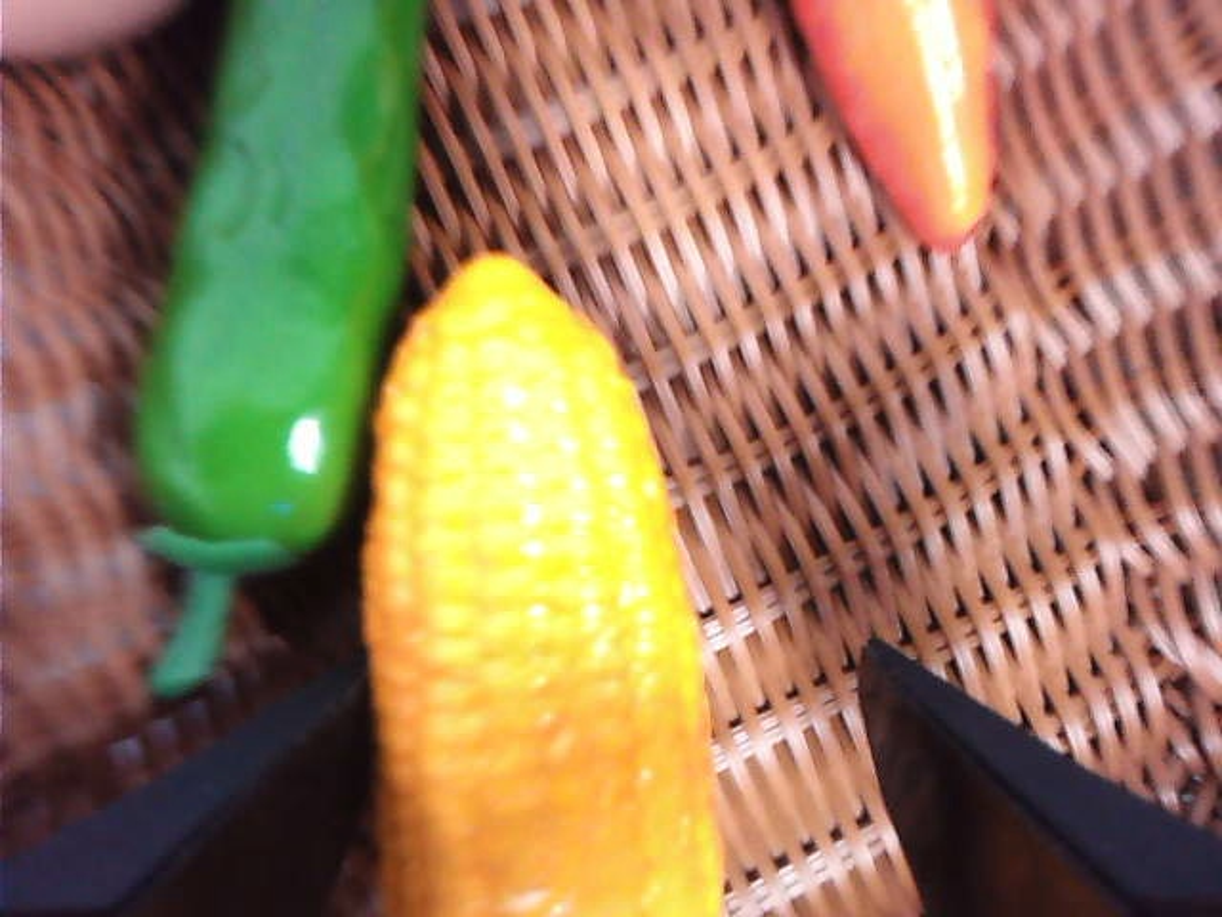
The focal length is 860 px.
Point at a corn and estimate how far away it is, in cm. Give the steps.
Pixel: (535, 614)
Endpoints: (366, 598), (684, 580)
Size in pixels = sqrt((684 - 366)^2 + (598 - 580)^2) = 319 px
True size: about 4.1 cm
Distance from the camera = focal length * true size / size in pixels = 860 * 4.1 / 319 = 11.1 cm
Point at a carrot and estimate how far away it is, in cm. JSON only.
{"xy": [913, 106], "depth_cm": 13.9}
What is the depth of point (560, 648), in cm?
10.5
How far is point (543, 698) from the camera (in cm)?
10.4
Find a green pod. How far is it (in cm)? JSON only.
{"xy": [289, 325], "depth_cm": 11.8}
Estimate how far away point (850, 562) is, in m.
0.153
